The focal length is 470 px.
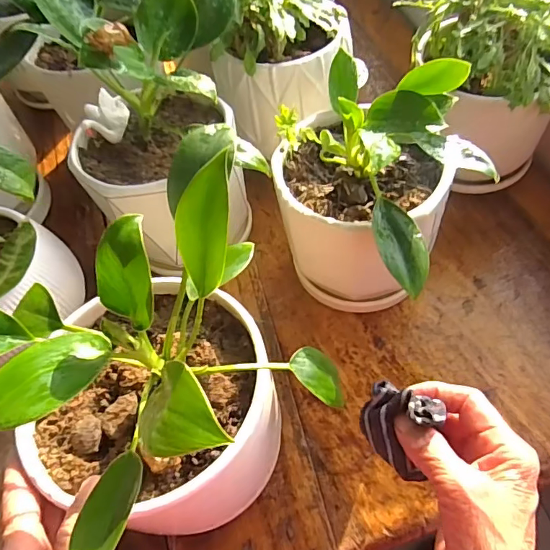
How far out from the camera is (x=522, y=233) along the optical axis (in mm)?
444

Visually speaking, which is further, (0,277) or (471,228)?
(471,228)

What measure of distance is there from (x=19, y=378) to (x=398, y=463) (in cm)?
20.1

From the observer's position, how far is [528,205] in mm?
462

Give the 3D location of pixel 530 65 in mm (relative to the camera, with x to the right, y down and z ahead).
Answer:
(209, -171, 370)

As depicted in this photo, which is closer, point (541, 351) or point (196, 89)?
point (196, 89)

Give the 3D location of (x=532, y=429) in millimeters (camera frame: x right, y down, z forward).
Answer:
(195, 117, 339)

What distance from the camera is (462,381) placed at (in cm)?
37.2

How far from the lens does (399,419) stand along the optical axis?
0.27 metres

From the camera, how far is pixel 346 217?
347 mm

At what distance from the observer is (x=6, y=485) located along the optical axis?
0.819 feet

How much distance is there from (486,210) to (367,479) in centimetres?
29.0

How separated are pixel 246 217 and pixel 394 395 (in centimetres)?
26.0

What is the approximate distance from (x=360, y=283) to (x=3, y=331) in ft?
0.85

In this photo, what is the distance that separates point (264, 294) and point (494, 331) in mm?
210

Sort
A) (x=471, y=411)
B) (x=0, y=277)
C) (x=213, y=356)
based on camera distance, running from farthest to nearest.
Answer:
(x=0, y=277) > (x=213, y=356) > (x=471, y=411)

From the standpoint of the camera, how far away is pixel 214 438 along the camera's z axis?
160mm

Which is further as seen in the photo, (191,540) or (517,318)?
(517,318)

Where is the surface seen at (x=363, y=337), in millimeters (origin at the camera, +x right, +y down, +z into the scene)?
(79, 55, 407)

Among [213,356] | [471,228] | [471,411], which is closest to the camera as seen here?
[471,411]

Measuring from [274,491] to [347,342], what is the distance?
13.4 cm

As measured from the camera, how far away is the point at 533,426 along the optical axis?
340mm

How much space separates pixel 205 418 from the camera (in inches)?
6.43
